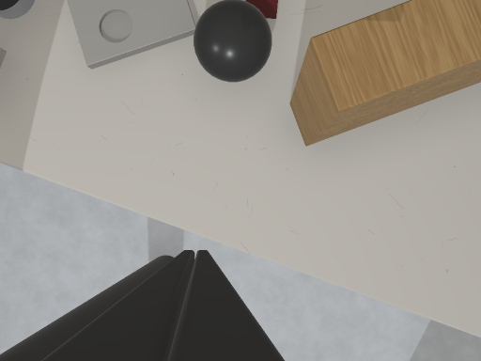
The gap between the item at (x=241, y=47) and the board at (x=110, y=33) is 1.2 centimeters.
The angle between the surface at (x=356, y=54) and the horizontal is 0°.
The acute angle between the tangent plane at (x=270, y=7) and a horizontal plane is 90°.
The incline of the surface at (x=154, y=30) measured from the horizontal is 0°.
